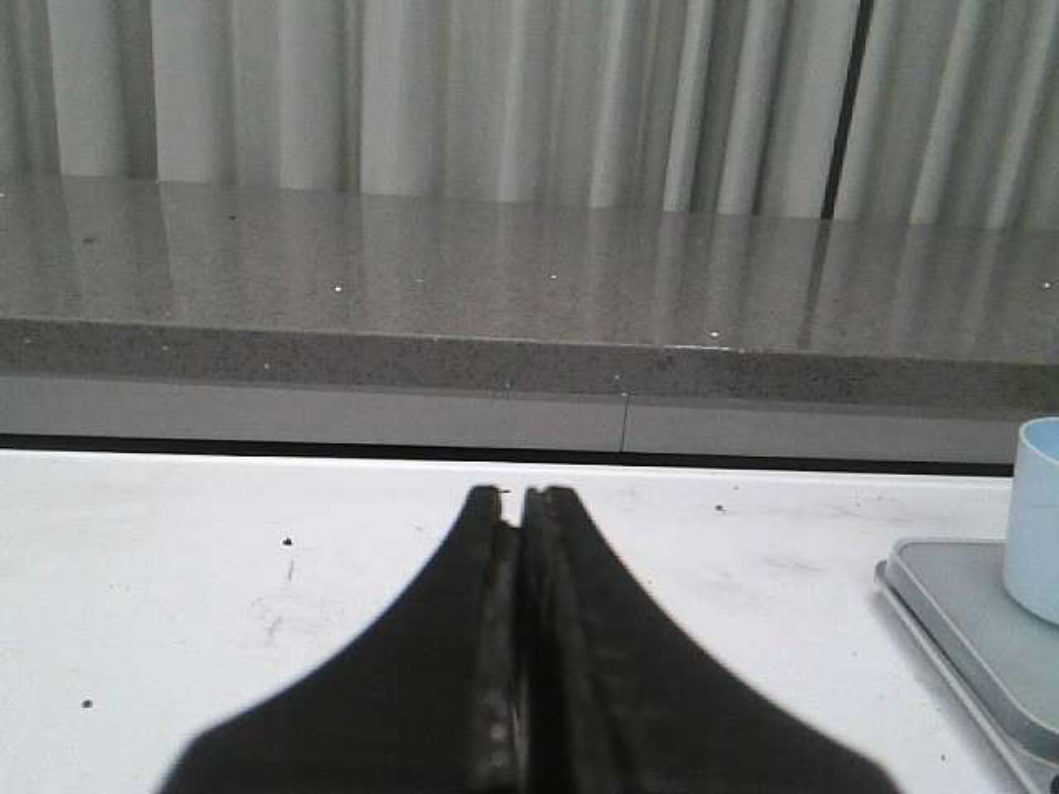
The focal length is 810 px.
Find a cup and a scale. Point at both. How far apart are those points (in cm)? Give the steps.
Cup: at (1031, 554), depth ≈ 38.9 cm
Scale: at (995, 652), depth ≈ 37.1 cm
Difference in the image plane ≈ 4.9 cm
Depth difference = 38.9 − 37.1 = 1.8 cm
Straight-line distance = √(difference in the image plane² + depth difference²) = √(4.9² + 1.8²) = 5.2 cm
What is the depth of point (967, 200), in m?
1.22
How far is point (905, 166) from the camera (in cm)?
118.8
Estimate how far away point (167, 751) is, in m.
0.34
